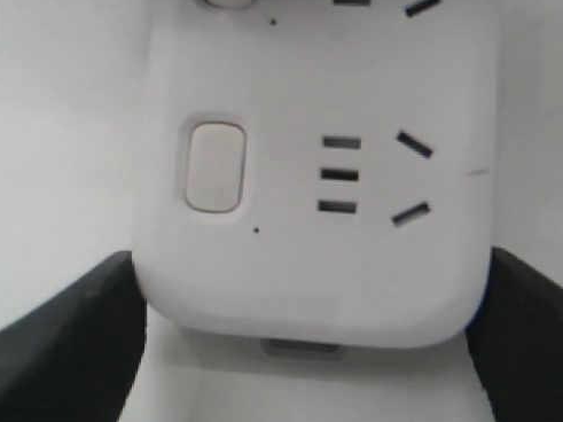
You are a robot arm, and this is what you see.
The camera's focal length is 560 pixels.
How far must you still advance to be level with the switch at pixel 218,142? 0.7 centimetres
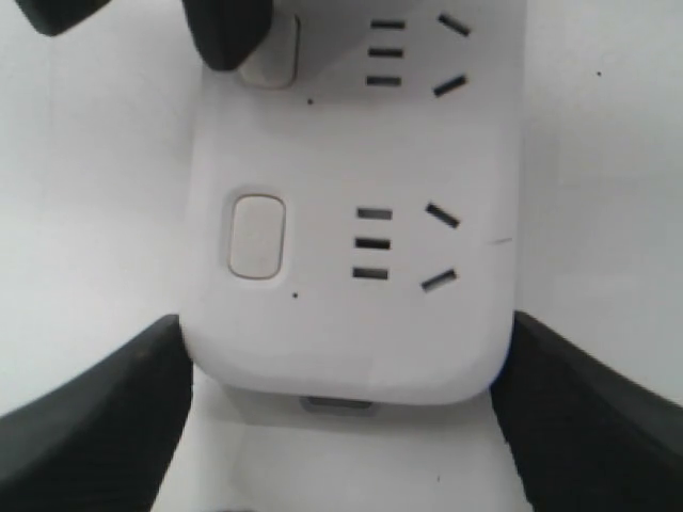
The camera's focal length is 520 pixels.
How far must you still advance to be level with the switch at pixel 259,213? 0.7 centimetres
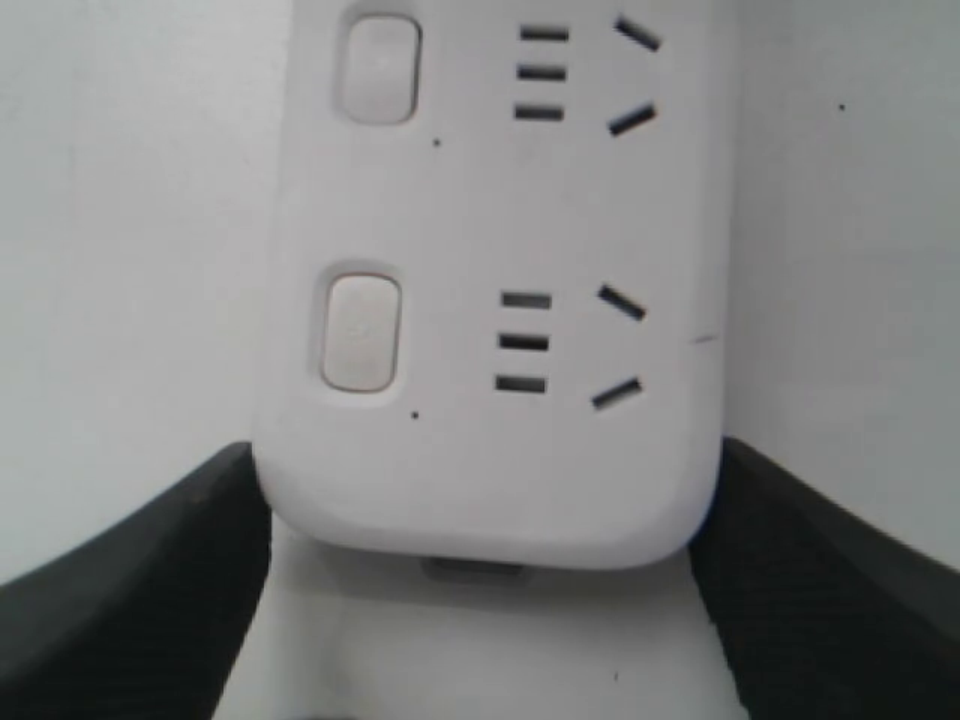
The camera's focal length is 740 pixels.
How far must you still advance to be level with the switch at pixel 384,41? 2.6 centimetres
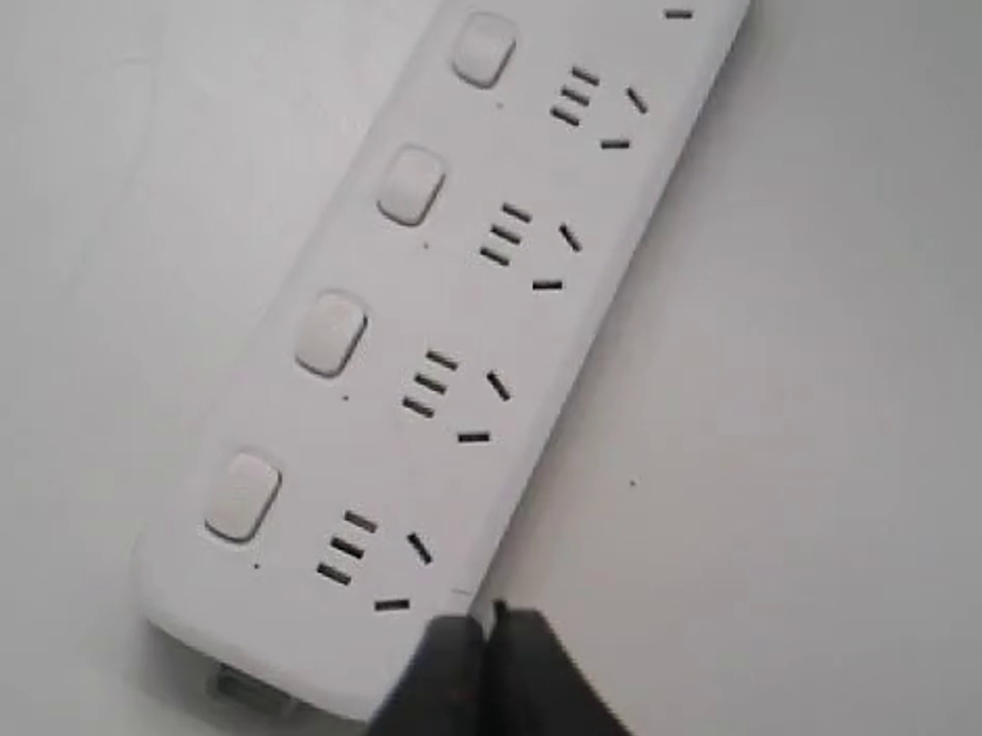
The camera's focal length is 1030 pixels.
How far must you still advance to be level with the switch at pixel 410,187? 15.1 centimetres
